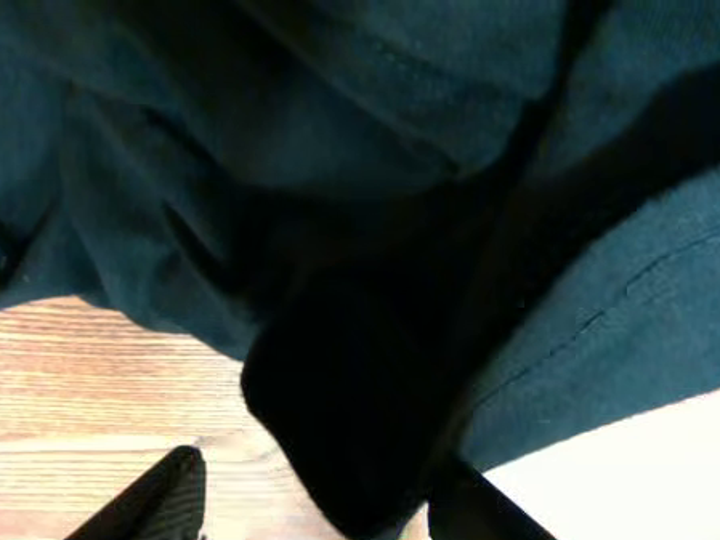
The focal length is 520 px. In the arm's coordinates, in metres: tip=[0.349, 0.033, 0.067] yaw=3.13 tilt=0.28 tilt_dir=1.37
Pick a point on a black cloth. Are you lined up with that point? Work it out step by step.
Black cloth: pixel (286, 161)
Where the gripper would land: (328, 306)
Gap right in the image ≈ -0.009 m
Gap up in the image ≈ 0.034 m
Image right, in the arm's axes = (cos(yaw), sin(yaw)) = (cos(3.13), sin(3.13)) = (-1.000, 0.012)
Image up, in the arm's axes = (-sin(yaw), cos(yaw)) = (-0.012, -1.000)
Move = gap right × image right + gap up × image up = -0.009 × (-1.000, 0.012) + 0.034 × (-0.012, -1.000) = (0.009, -0.034) m
Goal = tip + move = (0.349, 0.033) + (0.009, -0.034) = (0.358, -0.001) m
Length of the move = √(0.009² + (-0.034)²) = 0.035 m
Lined up (within 0.02 m)? 0.035 ≥ 0.02, so no
